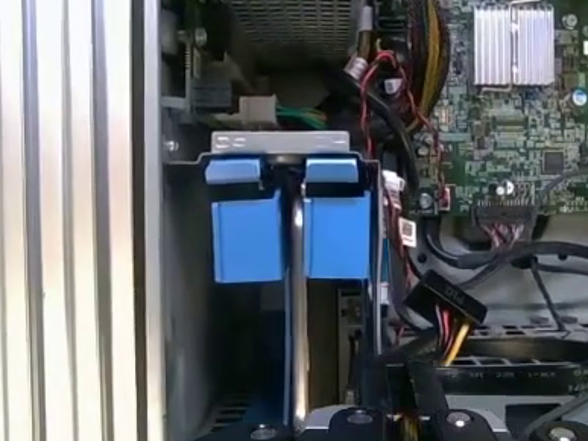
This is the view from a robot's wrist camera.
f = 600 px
Operator: Which would the camera see as farther away: pixel (x=123, y=210) or pixel (x=254, y=104)? Tell me briefly.
Robot: Pixel (x=123, y=210) is further.
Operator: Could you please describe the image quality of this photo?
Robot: The photo is somewhat soft and low in resolution, with dark shadows inside the case.
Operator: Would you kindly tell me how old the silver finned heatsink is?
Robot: Sorry, I can't tell its age from a photo.
Operator: distance from camera to the black plug at (x=447, y=309)? I need it in millimeters. Tell me briefly.
Robot: Roughly 193 millimeters.
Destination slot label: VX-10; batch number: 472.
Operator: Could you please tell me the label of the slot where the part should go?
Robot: VX-10
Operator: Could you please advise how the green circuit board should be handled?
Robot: By its edges, with static protection.
